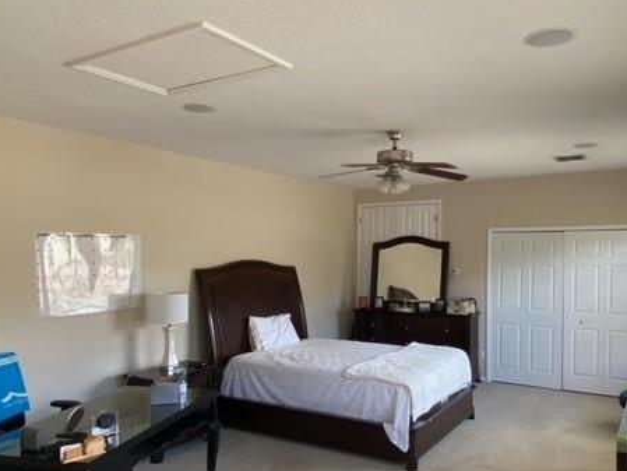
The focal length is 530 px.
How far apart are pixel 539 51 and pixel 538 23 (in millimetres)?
309

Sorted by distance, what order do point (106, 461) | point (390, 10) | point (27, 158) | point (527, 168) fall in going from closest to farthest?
point (390, 10)
point (106, 461)
point (27, 158)
point (527, 168)

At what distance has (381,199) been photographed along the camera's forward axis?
7258 millimetres

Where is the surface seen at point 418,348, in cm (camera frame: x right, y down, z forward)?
(104, 112, 510)

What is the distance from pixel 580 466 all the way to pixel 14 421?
3938 mm

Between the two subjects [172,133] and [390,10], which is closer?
[390,10]

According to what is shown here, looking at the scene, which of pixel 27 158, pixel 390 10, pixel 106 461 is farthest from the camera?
pixel 27 158

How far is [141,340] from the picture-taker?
4621 mm

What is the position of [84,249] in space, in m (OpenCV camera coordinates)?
(-1.77, 0.11, 4.17)

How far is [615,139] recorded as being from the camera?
4.15 meters

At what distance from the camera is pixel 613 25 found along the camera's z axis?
2.10 m

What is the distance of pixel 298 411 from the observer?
442 centimetres

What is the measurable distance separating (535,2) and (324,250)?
522 centimetres

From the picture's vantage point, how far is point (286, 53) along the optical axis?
96.8 inches

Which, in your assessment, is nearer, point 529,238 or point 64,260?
point 64,260

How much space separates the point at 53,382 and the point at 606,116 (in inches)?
171

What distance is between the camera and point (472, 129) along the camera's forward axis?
3.85m

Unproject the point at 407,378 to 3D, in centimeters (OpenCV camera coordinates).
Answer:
(74, 113, 407)

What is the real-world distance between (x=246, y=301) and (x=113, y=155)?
1952mm

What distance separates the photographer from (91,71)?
2731mm

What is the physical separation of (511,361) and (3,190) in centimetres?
561

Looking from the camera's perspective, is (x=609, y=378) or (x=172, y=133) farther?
(x=609, y=378)

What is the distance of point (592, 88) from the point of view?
2.87 meters
